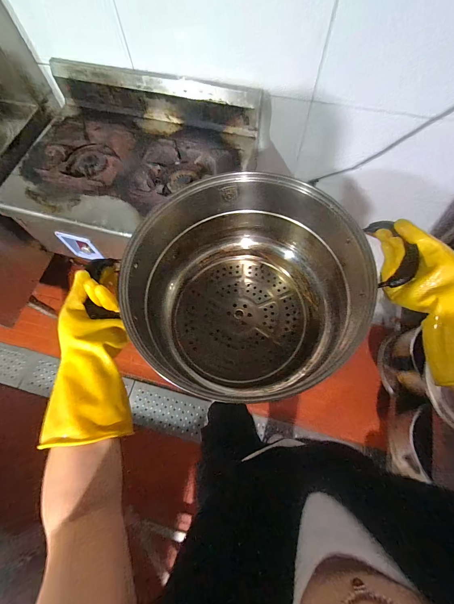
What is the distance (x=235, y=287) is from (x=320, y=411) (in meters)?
1.129

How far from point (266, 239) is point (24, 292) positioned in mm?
1154

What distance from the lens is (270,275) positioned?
2.166 ft

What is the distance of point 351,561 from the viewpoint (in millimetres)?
202

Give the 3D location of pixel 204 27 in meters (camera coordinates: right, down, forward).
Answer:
(-0.070, -0.840, 0.840)

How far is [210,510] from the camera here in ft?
2.249

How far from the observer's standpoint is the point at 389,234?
1.311 ft

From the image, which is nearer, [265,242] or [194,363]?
[194,363]

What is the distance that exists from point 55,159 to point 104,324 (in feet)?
2.951

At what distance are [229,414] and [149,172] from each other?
0.804m

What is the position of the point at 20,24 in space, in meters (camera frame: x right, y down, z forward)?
(-0.691, -0.930, 0.919)

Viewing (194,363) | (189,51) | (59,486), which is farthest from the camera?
(189,51)

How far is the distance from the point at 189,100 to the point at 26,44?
2.047 ft

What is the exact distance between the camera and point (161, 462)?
1.366 meters

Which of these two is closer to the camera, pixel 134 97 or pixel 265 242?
pixel 265 242

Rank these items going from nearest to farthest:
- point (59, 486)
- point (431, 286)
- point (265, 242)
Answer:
point (59, 486), point (431, 286), point (265, 242)

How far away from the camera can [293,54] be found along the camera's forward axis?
804mm

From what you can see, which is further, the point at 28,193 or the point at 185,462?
the point at 185,462

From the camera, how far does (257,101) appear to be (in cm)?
88.6

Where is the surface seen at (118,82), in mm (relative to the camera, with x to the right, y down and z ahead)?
(-378, -763, 955)

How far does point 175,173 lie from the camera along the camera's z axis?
3.116 feet

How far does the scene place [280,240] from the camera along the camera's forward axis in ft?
2.193

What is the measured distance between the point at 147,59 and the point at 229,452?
49.37 inches
